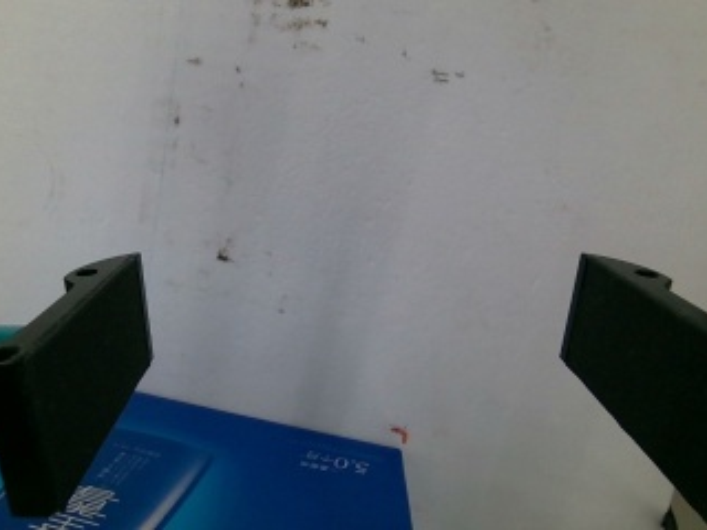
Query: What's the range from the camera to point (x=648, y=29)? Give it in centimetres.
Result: 24.0 centimetres
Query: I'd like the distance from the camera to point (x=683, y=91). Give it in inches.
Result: 9.6 inches
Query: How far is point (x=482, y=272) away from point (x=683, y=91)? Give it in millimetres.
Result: 128 millimetres
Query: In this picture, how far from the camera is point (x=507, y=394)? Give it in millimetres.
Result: 260 millimetres
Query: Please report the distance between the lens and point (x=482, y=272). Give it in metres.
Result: 0.253 metres
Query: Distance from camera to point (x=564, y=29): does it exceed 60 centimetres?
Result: no
